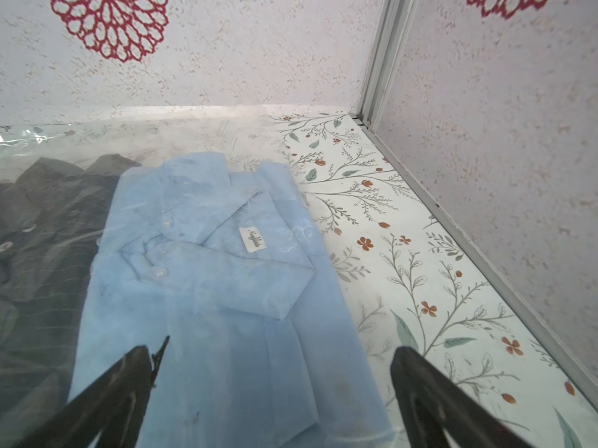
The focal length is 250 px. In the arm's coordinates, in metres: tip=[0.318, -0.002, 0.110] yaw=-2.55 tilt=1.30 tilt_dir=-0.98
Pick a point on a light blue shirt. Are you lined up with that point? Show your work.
Light blue shirt: pixel (265, 378)
Spot straight below the gripper: (273, 425)
Gap right in the picture ≈ -0.006 m
Gap up in the picture ≈ 0.023 m
Picture right, in the arm's axes = (cos(yaw), sin(yaw)) = (cos(-2.55), sin(-2.55)) = (-0.830, -0.558)
Picture up, in the arm's axes = (-sin(yaw), cos(yaw)) = (0.558, -0.830)
Move = gap right × picture right + gap up × picture up = -0.006 × (-0.830, -0.558) + 0.023 × (0.558, -0.830) = (0.018, -0.016) m
Goal = tip + move = (0.318, -0.002) + (0.018, -0.016) = (0.336, -0.018) m
Length of the move = √(0.018² + (-0.016)²) = 0.024 m
Lined up (within 0.02 m)? 0.024 ≥ 0.02, so no
